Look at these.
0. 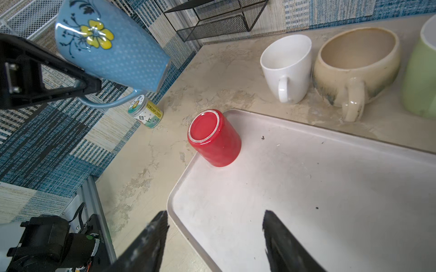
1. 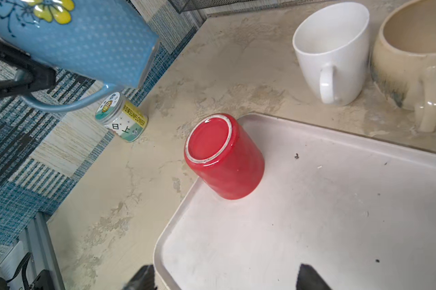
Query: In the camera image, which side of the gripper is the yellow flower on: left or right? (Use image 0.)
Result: left
